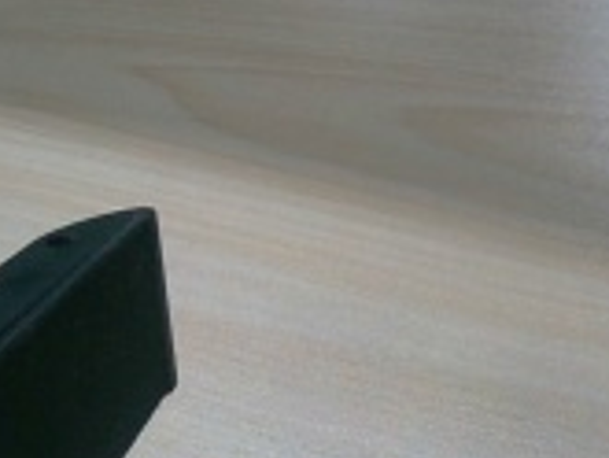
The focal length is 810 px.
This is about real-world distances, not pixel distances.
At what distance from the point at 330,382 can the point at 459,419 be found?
1.34 inches

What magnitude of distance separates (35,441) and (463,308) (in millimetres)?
142

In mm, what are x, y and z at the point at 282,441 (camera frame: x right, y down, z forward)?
(-4, 49, 193)

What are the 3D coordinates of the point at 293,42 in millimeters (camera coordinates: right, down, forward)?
(-3, -71, 308)

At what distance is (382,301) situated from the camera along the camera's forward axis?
0.212 m

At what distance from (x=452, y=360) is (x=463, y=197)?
0.055 m

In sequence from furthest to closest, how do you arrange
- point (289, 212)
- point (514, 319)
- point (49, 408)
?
1. point (289, 212)
2. point (514, 319)
3. point (49, 408)

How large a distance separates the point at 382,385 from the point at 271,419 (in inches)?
1.06

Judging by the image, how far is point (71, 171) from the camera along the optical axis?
287mm

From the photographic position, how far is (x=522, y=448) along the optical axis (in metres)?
0.173

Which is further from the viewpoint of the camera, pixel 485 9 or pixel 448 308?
pixel 485 9

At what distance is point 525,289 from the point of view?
0.201 metres

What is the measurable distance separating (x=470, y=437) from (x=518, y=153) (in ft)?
0.306

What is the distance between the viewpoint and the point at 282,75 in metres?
0.294

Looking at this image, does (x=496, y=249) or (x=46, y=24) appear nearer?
(x=496, y=249)

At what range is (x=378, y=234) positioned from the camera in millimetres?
228

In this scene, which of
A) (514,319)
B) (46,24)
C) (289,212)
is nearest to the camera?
(514,319)

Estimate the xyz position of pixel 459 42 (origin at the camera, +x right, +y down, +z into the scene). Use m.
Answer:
(0.055, -0.067, 0.280)

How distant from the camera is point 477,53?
273 millimetres

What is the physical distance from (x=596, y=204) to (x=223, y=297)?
106 mm

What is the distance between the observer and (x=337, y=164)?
253 millimetres

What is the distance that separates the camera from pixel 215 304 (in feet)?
0.747

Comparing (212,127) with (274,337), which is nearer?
(274,337)
